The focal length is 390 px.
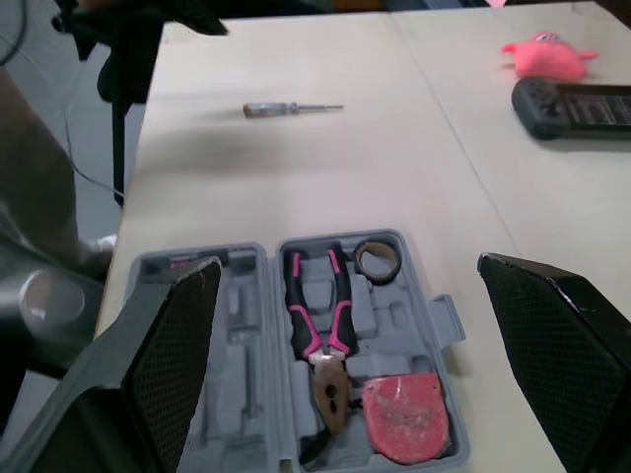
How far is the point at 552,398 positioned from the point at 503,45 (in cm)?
68.7

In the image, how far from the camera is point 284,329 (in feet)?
0.977

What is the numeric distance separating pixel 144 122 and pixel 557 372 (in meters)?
0.497

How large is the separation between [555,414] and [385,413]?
0.713 ft

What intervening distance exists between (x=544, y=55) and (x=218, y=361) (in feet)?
1.874

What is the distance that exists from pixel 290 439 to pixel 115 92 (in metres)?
1.027

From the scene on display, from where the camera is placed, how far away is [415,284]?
335 millimetres

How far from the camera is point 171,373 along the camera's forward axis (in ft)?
0.222

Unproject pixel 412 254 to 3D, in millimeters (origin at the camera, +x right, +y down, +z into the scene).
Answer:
(90, 17, 371)

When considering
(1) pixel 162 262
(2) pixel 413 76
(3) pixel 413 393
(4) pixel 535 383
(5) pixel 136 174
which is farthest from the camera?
(2) pixel 413 76

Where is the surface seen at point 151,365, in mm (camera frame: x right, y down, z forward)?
(-27, 21, 62)

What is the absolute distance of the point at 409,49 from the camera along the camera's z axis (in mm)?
610

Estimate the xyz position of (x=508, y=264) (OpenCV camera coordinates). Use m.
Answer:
(0.044, 0.006, 0.089)

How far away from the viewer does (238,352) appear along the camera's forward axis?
0.285 m

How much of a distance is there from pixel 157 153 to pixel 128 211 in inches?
3.32

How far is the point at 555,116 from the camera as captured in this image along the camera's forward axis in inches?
18.52

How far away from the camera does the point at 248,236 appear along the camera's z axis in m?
0.361

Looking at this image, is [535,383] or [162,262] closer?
[535,383]

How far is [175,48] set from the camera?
56.0 cm

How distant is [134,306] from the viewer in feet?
0.224

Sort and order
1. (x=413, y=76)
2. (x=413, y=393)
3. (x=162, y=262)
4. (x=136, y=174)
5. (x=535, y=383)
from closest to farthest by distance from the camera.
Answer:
(x=535, y=383)
(x=413, y=393)
(x=162, y=262)
(x=136, y=174)
(x=413, y=76)

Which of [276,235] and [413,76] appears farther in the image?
[413,76]

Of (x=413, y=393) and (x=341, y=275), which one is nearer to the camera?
(x=413, y=393)
